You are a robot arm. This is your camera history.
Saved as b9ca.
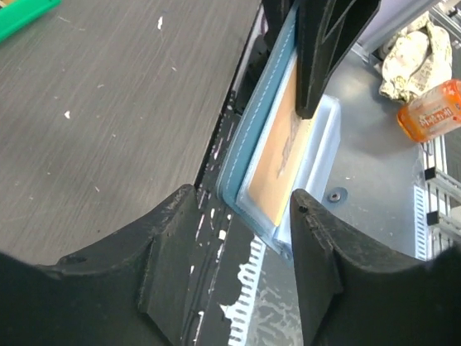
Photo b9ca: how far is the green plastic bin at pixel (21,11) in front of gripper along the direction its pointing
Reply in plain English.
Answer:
Estimated 332 millimetres.
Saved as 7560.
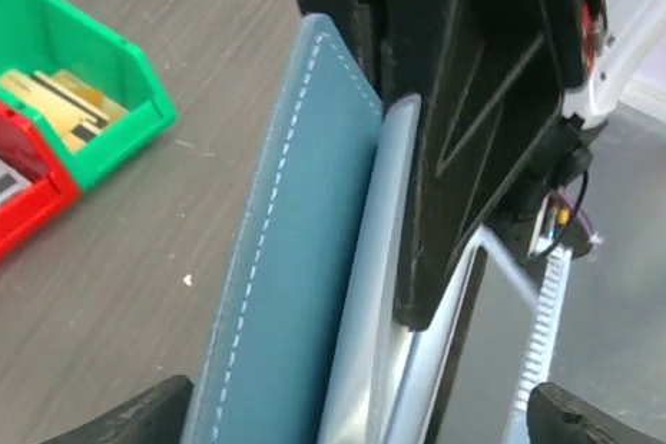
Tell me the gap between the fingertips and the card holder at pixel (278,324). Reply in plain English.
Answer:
49 millimetres away.
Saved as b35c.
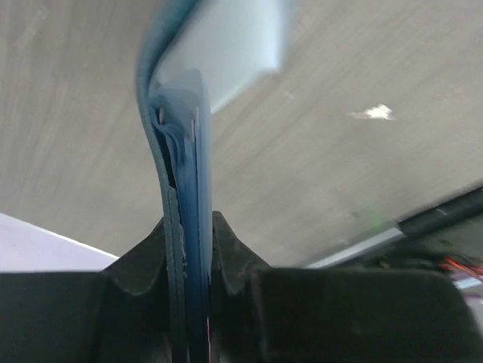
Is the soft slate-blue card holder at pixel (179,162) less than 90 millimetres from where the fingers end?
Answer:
Yes
